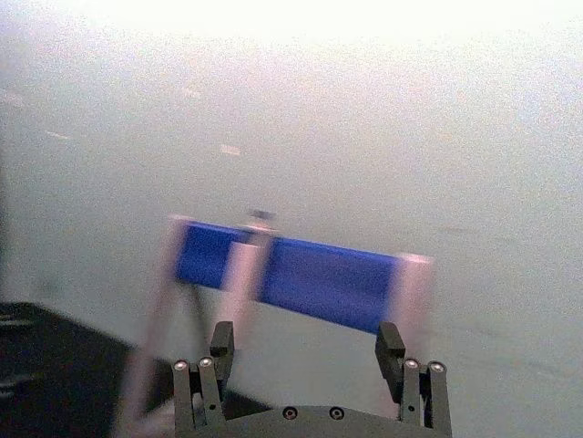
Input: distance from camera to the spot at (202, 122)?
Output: 0.540 m
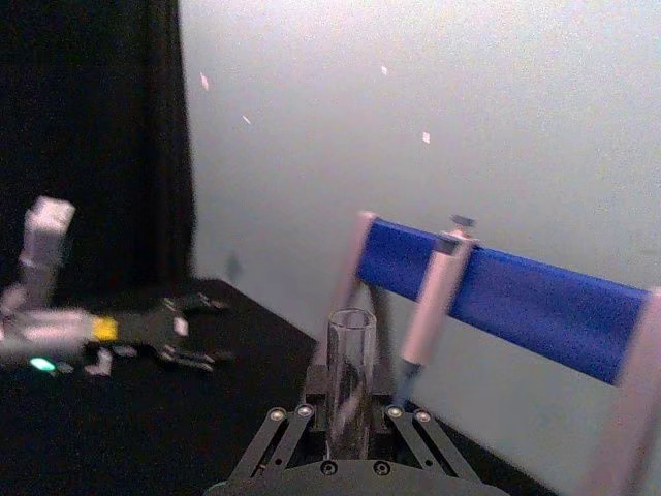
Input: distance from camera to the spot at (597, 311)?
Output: 0.286 m
